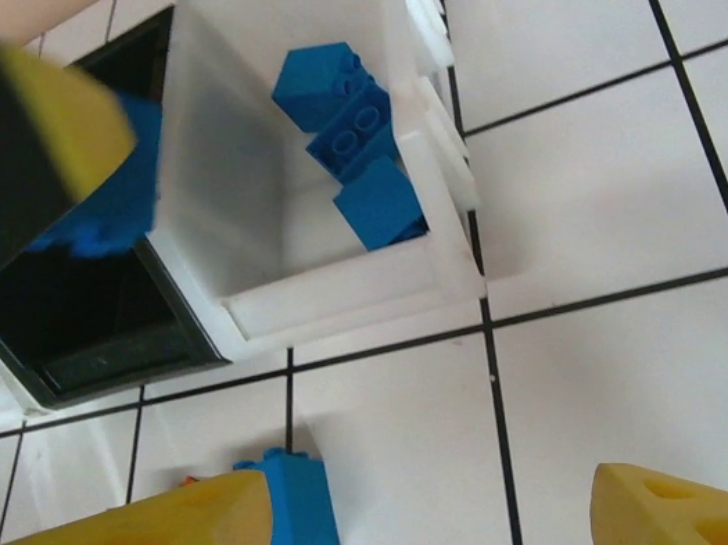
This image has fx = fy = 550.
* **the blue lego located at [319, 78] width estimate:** 0.047 meters
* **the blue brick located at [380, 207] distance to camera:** 0.231 meters
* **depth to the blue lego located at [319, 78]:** 0.278 meters
